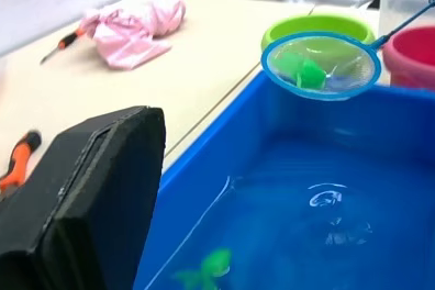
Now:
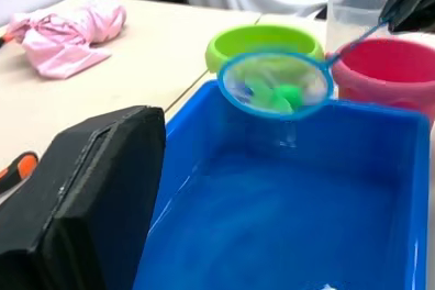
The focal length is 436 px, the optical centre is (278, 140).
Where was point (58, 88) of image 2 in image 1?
[125, 78]
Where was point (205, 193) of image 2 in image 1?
[260, 175]
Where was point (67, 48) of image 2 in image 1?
[132, 41]
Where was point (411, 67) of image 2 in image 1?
out of view
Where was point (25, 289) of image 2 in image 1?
on the gripper
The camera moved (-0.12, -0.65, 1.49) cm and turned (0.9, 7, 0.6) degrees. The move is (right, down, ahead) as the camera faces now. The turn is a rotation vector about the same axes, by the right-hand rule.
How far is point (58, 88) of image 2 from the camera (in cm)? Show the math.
Match in image 1: (125, 78)
Lens distortion: small
With the camera's turn undone = (125, 78) rotated by (-0.9, -7, -0.6) degrees = (62, 84)
Disparity in x = 62 − 58 = 4 px, too small to triangulate
Depth by eye ≈ 53.9 cm
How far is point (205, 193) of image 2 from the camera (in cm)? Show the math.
Match in image 1: (260, 175)
Lens distortion: small
With the camera's turn undone = (260, 175) rotated by (-0.9, -7, -0.6) degrees = (206, 183)
Disparity in y = 183 − 193 = -10 px
Pixels from centre = 183 − 140 = 43 px
Depth = (focal length × move down − pixels from centre × move ahead) / disparity = (436 × (-0.65) − 43 × 1.49) / (-10) = (-283.4 − 64.07) / (-10) = -347.47 / (-10) = 34.7 cm
